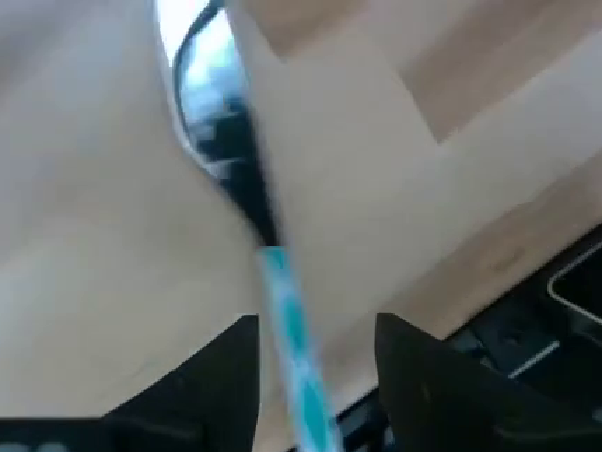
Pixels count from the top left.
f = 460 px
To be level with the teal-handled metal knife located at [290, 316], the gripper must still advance 16 millimetres.
